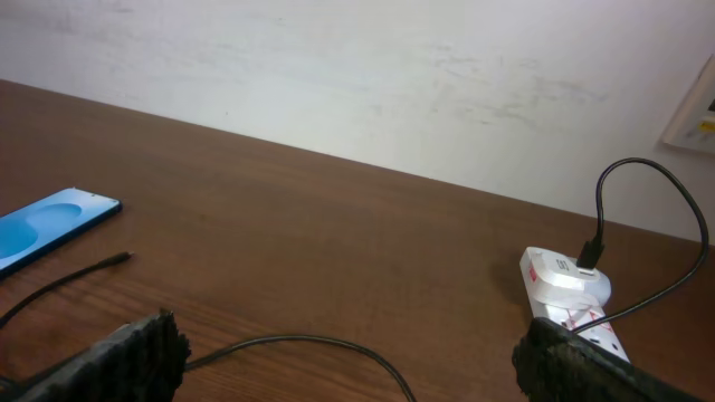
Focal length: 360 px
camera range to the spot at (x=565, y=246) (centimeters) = 50
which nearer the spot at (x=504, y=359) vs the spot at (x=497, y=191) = spot at (x=504, y=359)
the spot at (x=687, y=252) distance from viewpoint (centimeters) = 54
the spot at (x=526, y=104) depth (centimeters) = 54
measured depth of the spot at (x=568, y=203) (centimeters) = 59
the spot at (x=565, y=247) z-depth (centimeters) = 49
